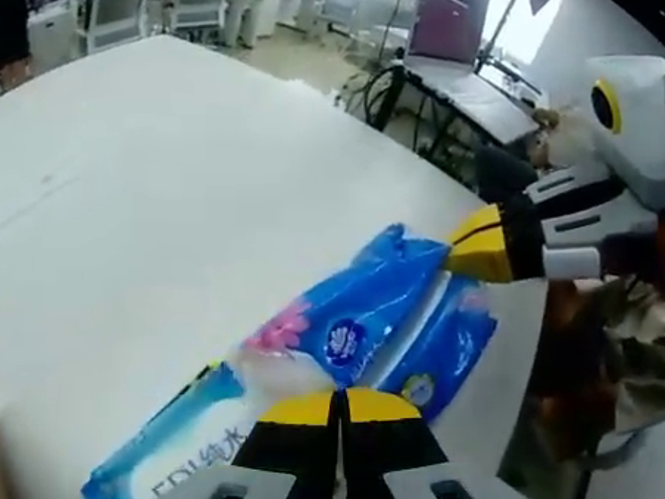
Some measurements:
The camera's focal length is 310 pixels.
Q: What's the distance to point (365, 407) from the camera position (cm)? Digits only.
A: 8.8
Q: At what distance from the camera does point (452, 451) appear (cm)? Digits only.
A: 21.3
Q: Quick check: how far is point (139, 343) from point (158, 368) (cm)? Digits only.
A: 2.8
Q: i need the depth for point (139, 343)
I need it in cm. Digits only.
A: 20.9
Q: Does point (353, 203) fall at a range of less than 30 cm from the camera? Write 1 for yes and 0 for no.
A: 0
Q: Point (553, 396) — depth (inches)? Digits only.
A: 23.5
